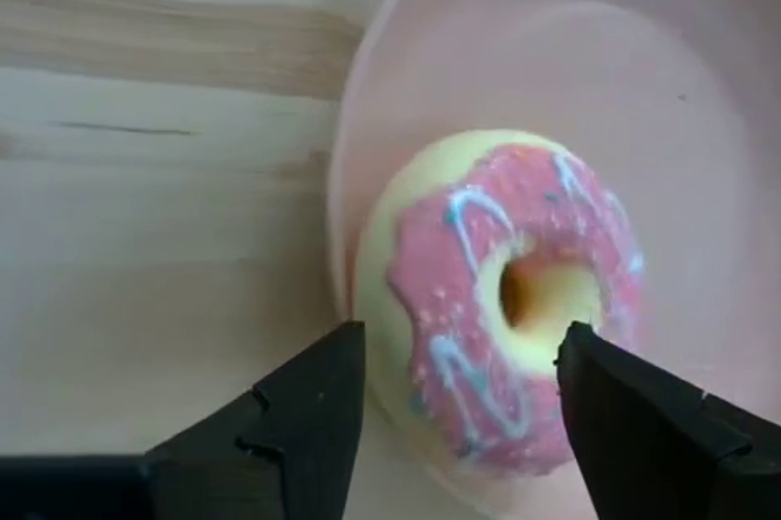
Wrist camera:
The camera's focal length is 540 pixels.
Would the horizontal pixel coordinate of the centre be larger than that of the pink donut?
Answer:
no
Which side of the image centre has room free of the pink donut, right or left?
Answer:
left
